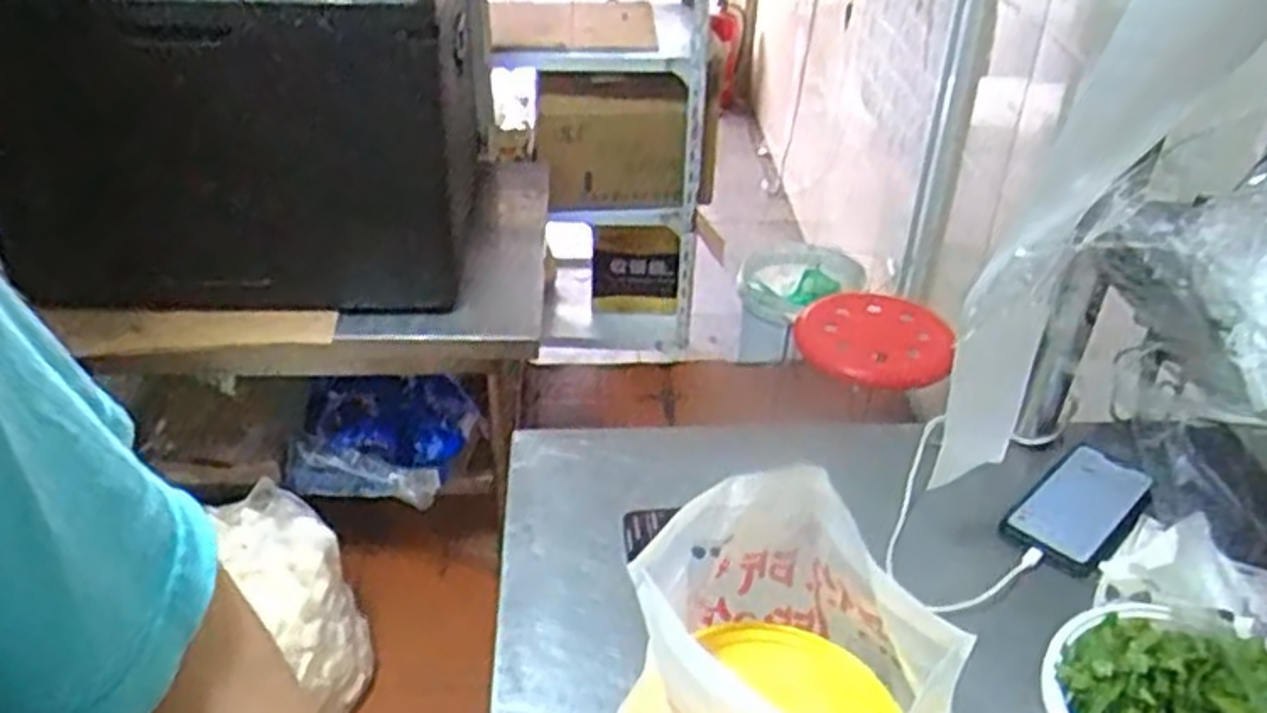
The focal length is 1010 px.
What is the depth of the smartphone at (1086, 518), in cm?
86.4
